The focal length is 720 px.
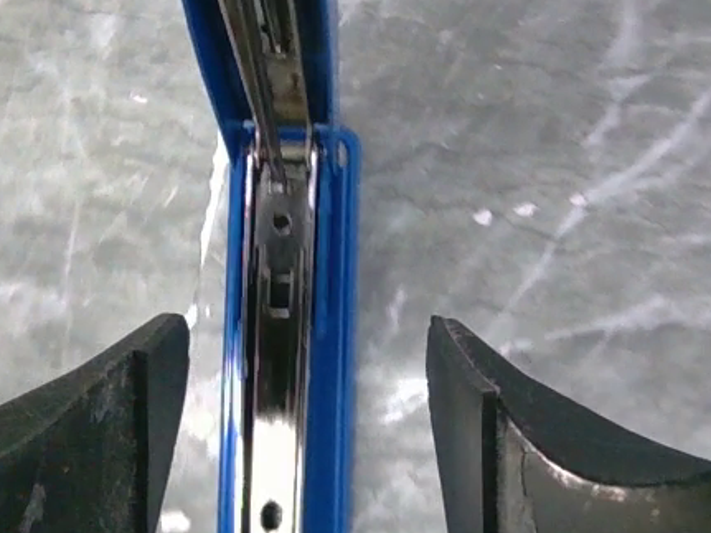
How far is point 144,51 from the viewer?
0.597ft

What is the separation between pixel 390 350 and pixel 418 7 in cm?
8.9

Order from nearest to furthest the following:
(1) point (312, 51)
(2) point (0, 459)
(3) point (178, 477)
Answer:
(2) point (0, 459) → (1) point (312, 51) → (3) point (178, 477)

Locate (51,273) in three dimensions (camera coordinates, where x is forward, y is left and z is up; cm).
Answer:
(19.4, 8.3, -0.2)

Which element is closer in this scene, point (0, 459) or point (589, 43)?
point (0, 459)

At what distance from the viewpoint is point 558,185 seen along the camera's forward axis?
18.4 cm

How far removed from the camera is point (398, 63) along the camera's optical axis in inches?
7.09

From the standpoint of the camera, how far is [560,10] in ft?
0.578

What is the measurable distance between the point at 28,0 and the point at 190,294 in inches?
3.44

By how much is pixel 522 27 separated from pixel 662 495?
15.2cm

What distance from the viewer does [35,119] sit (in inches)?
7.34

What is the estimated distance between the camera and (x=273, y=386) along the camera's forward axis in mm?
164

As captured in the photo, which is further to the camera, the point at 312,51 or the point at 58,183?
the point at 58,183

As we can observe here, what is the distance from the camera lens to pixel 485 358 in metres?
0.115

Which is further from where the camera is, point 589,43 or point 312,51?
point 589,43

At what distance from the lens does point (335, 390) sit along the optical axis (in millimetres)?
186

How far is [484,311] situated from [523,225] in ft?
0.081

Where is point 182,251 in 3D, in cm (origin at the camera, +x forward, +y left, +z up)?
(19.1, 4.7, 0.4)

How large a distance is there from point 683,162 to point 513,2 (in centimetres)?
5.9

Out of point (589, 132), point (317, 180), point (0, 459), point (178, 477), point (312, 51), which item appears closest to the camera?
point (0, 459)

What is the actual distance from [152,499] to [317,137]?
79 mm

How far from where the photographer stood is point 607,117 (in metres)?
0.180

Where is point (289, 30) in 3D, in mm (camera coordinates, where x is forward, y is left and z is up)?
(120, 11, 40)
